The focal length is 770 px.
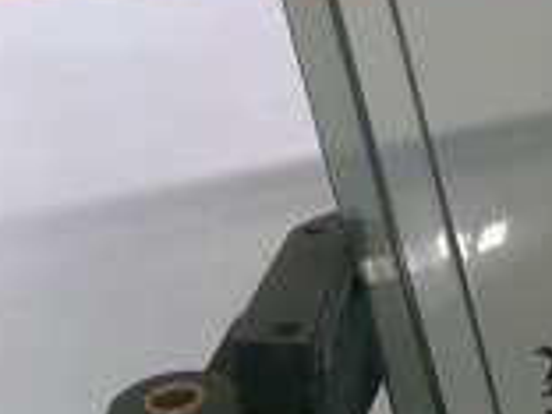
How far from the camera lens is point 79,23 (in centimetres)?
18.1

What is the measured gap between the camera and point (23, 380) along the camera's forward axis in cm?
13.3

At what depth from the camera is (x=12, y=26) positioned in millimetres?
178

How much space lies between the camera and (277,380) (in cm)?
7.3

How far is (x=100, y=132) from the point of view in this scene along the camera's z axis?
0.540 ft

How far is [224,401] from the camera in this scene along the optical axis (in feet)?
0.23

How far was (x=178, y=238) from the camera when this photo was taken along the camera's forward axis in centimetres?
15.2

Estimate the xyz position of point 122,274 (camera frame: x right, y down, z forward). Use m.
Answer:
(-0.027, 0.012, 0.147)

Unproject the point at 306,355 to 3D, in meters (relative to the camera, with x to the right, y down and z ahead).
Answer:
(0.003, 0.014, 0.072)

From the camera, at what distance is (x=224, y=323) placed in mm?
144

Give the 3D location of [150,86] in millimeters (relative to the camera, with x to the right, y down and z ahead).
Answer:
(-25, -25, 174)

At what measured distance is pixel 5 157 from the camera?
0.16 meters
